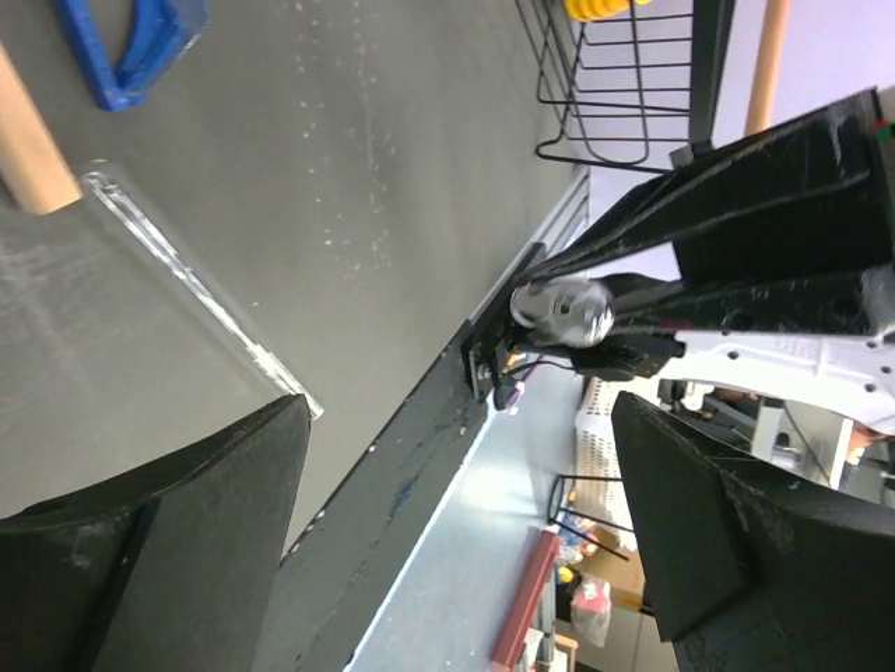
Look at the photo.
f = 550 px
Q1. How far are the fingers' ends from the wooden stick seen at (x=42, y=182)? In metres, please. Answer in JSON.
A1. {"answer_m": 0.128}

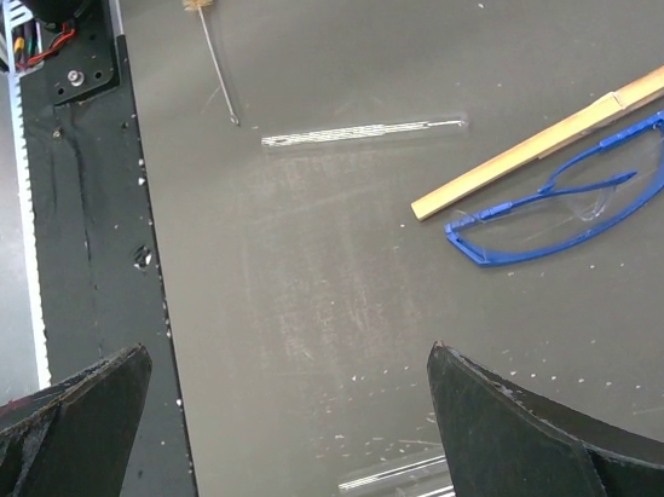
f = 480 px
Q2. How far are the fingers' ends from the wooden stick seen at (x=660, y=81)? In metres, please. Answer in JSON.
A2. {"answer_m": 0.298}

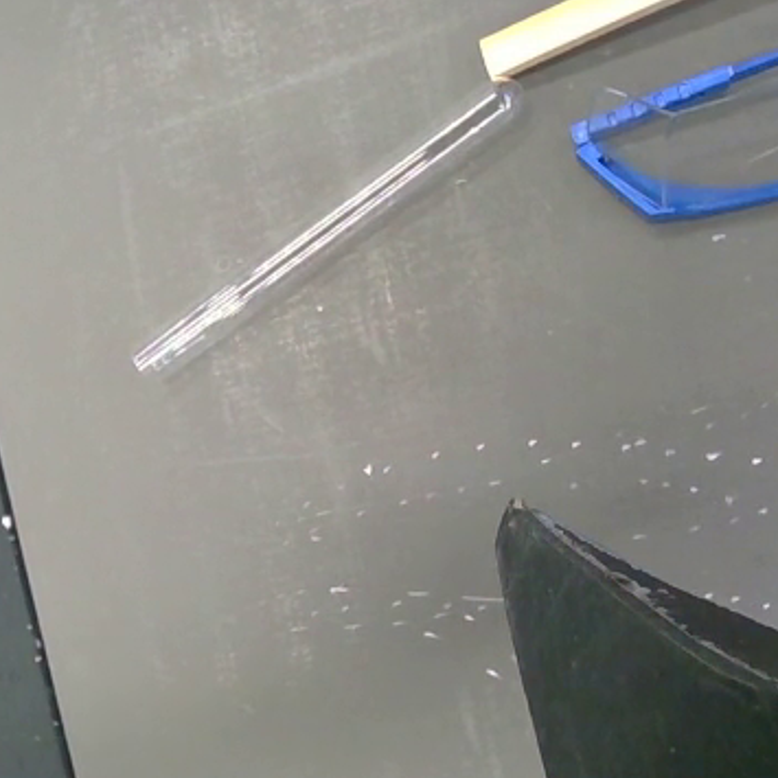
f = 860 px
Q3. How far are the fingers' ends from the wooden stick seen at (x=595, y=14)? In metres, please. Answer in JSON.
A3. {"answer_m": 0.195}

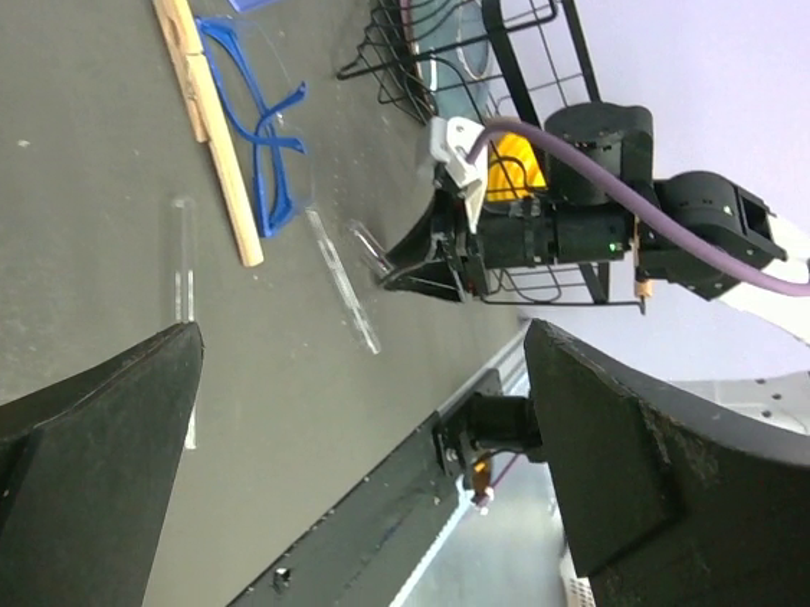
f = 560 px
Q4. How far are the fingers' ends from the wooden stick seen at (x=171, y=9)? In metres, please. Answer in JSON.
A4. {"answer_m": 0.274}

